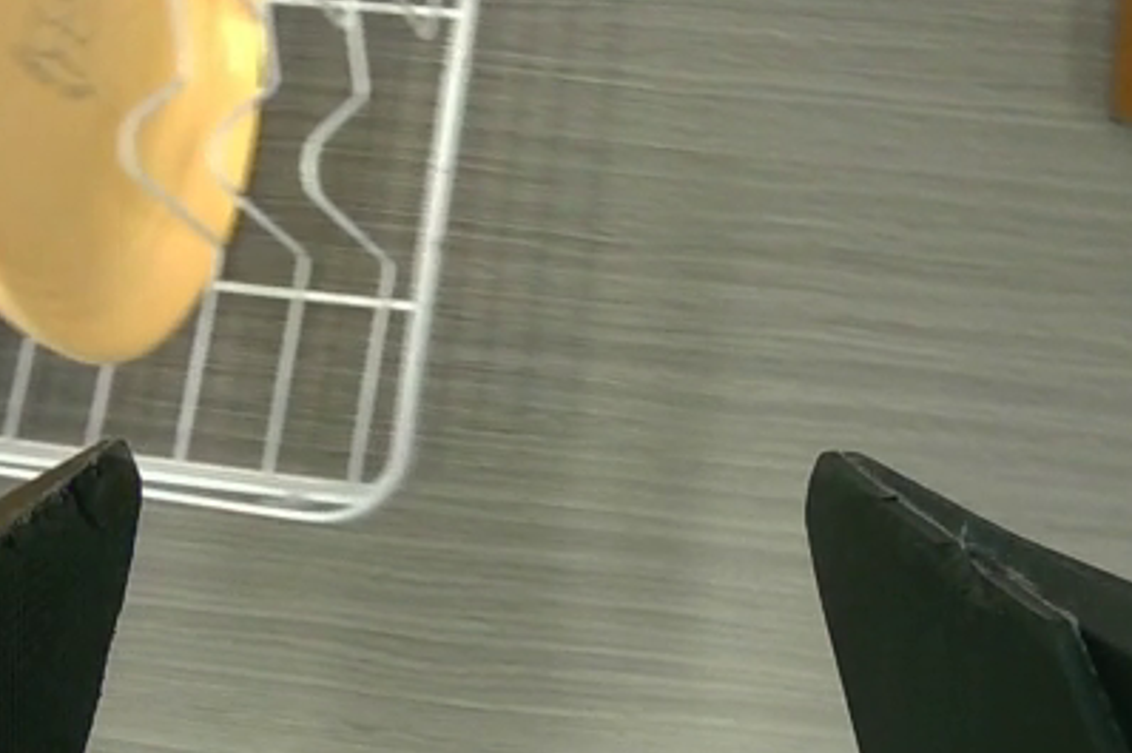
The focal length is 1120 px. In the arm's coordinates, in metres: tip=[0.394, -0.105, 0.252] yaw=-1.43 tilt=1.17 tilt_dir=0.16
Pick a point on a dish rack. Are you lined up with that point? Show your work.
Dish rack: at (274, 410)
Where the gripper would land if lowered vertically: (520, 593)
Gap right in the image ≈ -0.084 m
Gap up in the image ≈ 0.062 m
Image right, in the arm's axes = (cos(yaw), sin(yaw)) = (cos(-1.43), sin(-1.43)) = (0.140, -0.990)
Image up, in the arm's axes = (-sin(yaw), cos(yaw)) = (0.990, 0.140)
Move = gap right × image right + gap up × image up = -0.084 × (0.140, -0.990) + 0.062 × (0.990, 0.140) = (0.050, 0.092) m
Target = tip + move = (0.394, -0.105) + (0.050, 0.092) = (0.444, -0.013) m
Distance to move = √(0.050² + 0.092²) = 0.105 m
Lined up (within 0.02 m)? 0.105 ≥ 0.02, so no
